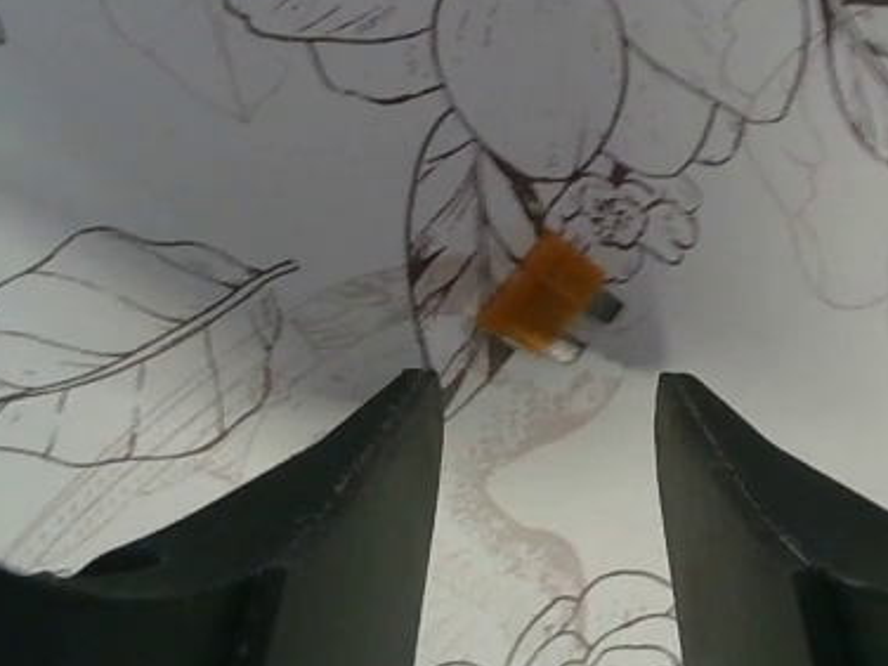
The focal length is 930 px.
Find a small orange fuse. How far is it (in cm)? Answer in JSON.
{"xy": [556, 286], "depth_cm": 15.0}
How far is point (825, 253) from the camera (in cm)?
15.7
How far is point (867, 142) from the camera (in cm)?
15.1
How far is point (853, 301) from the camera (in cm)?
16.1
